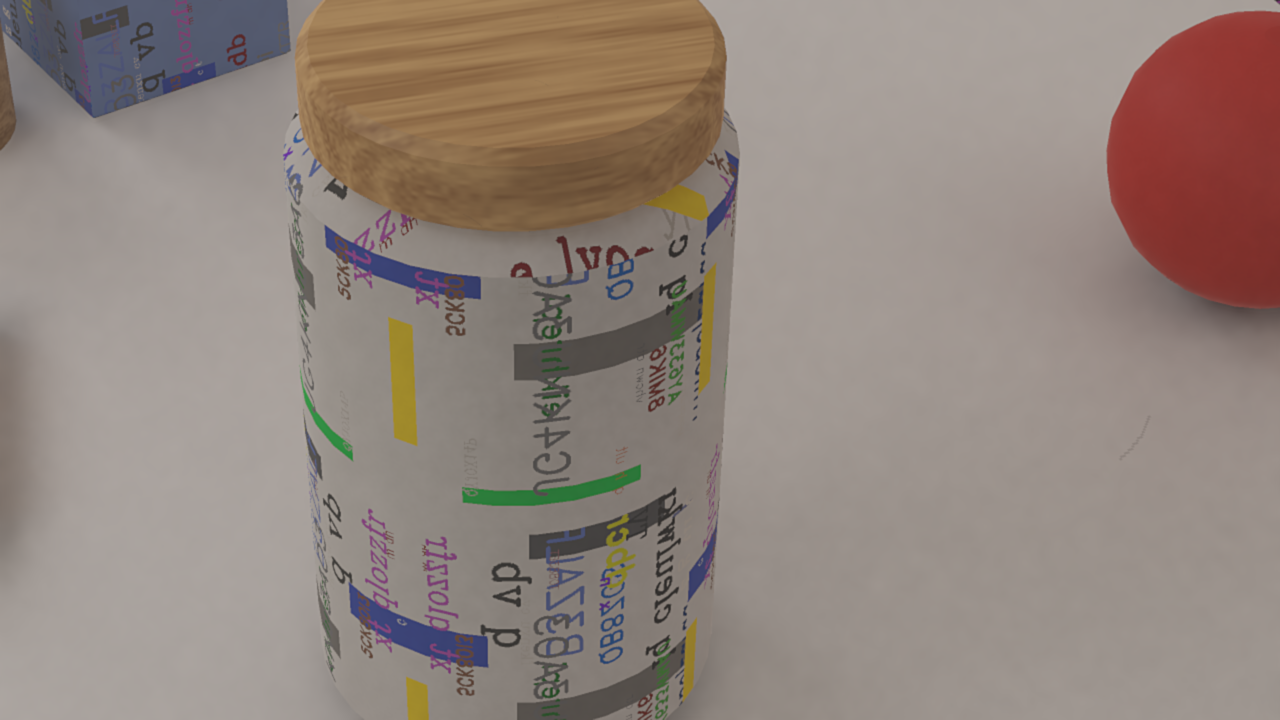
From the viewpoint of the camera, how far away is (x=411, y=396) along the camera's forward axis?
38.3 centimetres

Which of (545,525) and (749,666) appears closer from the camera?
(545,525)

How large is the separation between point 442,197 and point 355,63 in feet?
0.10

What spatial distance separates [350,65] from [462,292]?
0.131 feet

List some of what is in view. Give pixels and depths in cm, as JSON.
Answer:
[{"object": "jar", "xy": [513, 349], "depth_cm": 37.4}]

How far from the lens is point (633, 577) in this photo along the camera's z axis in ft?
1.35

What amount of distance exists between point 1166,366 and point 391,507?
8.29 inches

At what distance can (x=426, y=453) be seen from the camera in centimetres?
39.0

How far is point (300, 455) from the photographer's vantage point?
50.7 centimetres

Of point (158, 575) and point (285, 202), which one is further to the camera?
point (285, 202)

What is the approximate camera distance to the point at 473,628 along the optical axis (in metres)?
0.41

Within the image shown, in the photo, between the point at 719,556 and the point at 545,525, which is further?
the point at 719,556

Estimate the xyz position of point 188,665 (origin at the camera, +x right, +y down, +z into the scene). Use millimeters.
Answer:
(-85, 58, 459)

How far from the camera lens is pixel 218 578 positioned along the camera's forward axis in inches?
18.80

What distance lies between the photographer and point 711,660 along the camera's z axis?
0.46m

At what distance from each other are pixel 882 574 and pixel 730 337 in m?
0.08

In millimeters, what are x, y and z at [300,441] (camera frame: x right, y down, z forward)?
(-71, 17, 511)

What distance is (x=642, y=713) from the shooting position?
43.6cm
